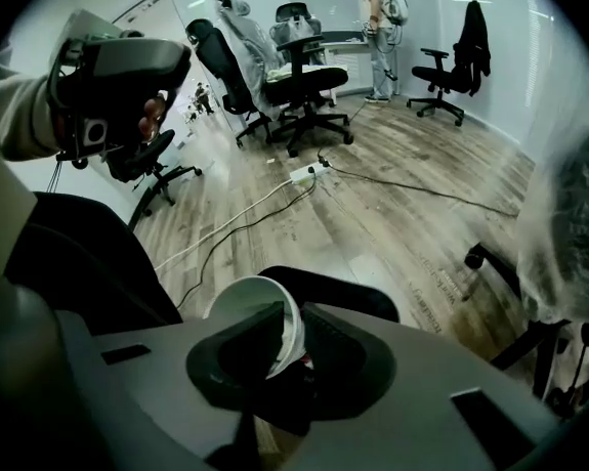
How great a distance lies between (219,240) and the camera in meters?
0.72

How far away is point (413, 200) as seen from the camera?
1.841 feet

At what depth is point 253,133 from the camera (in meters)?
1.56

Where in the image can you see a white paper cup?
(255,307)

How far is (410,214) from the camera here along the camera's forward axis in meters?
0.53

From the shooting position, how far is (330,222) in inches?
23.85

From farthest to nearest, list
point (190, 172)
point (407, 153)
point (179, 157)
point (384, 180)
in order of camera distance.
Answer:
point (179, 157) → point (190, 172) → point (407, 153) → point (384, 180)

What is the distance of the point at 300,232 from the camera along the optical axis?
0.62 metres

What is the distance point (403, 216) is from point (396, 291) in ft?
0.97

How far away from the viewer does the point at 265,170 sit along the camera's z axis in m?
0.97

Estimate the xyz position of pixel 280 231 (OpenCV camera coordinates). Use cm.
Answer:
(-6.0, -1.5, 64.5)

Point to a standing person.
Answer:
[378,26]

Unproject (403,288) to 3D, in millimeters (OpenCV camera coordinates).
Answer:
(327, 161, 405)

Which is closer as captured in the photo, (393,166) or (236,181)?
(393,166)

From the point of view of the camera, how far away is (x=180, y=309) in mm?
556

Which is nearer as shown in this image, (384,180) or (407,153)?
(384,180)

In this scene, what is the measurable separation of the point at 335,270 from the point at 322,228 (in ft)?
0.58

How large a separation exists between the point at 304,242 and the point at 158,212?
1.42 meters

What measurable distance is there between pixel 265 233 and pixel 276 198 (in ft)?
0.72
